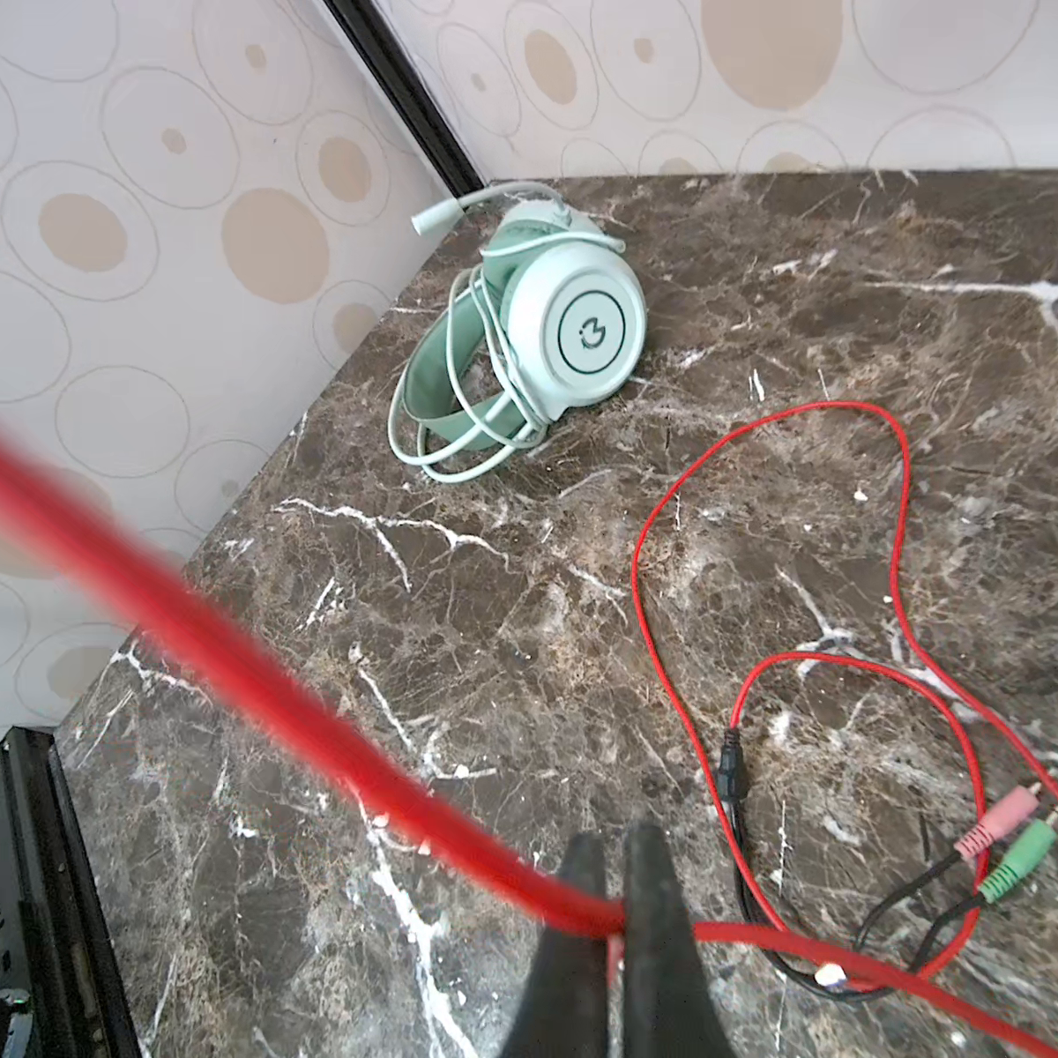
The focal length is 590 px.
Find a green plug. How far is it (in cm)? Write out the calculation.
Location: (1026, 853)
Edges: (986, 901), (1057, 816)
Size in the image = √((1057 − 986)² + (901 − 816)²) = 111 px
Real size ≈ 4.1 cm
Depth = focal length × real size / size in the image = 590 × 4.1 / 111 = 21.8 cm
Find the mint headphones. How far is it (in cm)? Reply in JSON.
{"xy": [550, 299], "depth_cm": 36.8}
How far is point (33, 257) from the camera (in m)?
0.503
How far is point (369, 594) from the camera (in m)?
0.450
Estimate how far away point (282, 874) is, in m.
0.363
